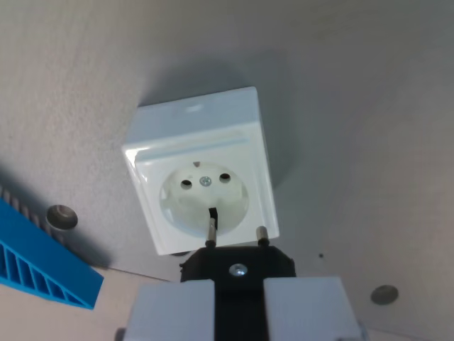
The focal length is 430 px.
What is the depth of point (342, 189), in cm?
24.6
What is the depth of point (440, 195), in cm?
24.8
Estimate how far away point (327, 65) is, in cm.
21.1
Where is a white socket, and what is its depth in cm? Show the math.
Position in the image: (194, 152)
Opposite edges: (134, 183), (267, 161)
Size in pixels = √((267 − 134)² + (183 − 161)²) = 135 px
Real size ≈ 5.9 cm
Distance from the camera = focal length × real size ÷ size in pixels = 430 × 5.9 ÷ 135 = 18.8 cm
